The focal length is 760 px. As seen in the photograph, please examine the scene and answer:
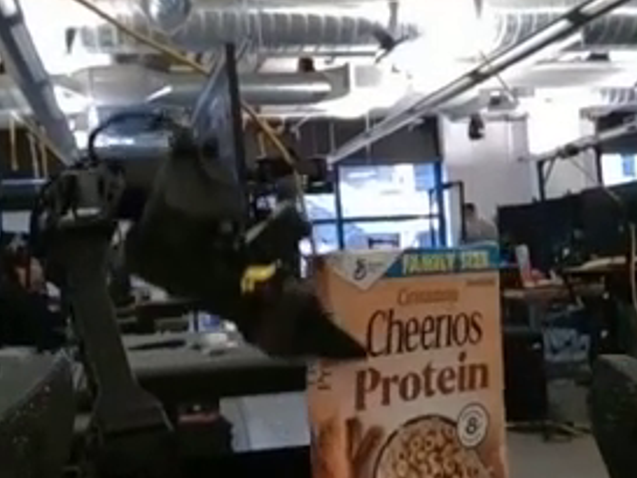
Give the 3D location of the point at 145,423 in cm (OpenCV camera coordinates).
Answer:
(-16.3, 17.4, 69.8)

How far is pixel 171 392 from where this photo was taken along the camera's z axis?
1188mm

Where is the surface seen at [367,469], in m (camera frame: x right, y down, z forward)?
(0.039, 0.190, 0.619)

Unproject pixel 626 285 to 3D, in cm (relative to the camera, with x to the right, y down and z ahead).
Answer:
(170.2, 26.1, 428.2)

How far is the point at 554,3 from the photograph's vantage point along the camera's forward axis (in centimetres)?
481.2

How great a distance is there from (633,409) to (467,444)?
0.597 meters

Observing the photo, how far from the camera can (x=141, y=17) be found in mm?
4273

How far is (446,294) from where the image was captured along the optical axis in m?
0.666

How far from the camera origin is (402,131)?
5367 millimetres

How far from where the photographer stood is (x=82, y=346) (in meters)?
0.702

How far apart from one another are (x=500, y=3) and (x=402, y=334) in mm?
4504

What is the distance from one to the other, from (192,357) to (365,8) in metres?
3.704

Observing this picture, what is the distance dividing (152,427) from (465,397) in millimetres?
291

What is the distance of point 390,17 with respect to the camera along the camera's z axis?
15.176ft

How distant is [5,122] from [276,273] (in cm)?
518.3

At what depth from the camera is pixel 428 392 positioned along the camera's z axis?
2.140ft

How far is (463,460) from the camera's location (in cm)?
66.4

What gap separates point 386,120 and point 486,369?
4698mm
